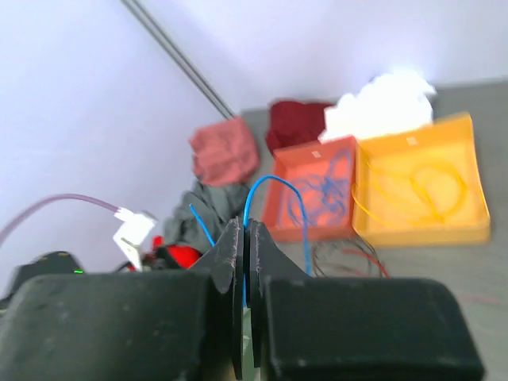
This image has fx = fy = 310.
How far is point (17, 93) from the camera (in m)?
0.657
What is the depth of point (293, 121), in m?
0.775
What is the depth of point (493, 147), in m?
0.507
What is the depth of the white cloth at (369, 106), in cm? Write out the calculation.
True size ≈ 21.6 cm
Edge pixels: (325, 114), (433, 96)
Size in the image = √((433 − 325)² + (114 − 96)²) = 109 px
Distance from the camera = focal length × true size / size in the image = 310 × 21.6 / 109 = 61.4 cm
